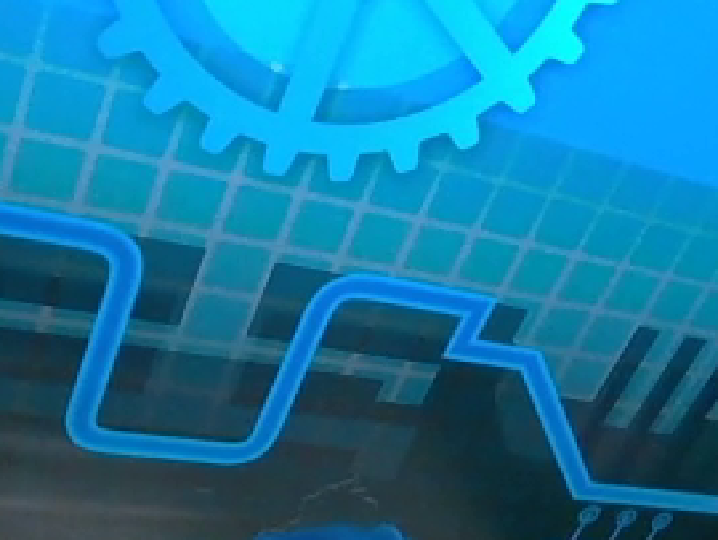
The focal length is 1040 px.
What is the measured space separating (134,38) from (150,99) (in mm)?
32

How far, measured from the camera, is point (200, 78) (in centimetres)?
50.7

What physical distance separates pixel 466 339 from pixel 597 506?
0.223 meters

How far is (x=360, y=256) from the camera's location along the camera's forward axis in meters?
0.594

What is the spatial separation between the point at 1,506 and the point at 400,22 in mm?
366

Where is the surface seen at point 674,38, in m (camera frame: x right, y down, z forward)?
(0.174, -0.127, 0.573)

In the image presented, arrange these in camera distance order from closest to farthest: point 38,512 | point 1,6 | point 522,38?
point 1,6 < point 522,38 < point 38,512

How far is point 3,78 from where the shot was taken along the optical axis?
47.8 centimetres

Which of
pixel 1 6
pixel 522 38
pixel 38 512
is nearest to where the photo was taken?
pixel 1 6

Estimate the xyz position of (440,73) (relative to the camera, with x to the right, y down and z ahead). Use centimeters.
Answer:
(4.2, -10.3, 54.4)

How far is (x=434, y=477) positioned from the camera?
71.3 centimetres

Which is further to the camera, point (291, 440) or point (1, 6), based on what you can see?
point (291, 440)

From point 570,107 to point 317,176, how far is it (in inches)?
5.79

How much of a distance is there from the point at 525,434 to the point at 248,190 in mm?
287

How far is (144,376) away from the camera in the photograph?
0.594m

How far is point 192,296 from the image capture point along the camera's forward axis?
0.575 m

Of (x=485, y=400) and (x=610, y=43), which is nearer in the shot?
(x=610, y=43)

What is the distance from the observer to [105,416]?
60.1 cm

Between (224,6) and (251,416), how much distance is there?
0.257 meters

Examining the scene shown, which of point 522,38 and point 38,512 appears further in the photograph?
point 38,512

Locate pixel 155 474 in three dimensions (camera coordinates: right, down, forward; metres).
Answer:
(-0.126, 0.127, 0.636)

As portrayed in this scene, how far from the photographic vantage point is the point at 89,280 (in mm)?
549

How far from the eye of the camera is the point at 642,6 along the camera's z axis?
0.557 m
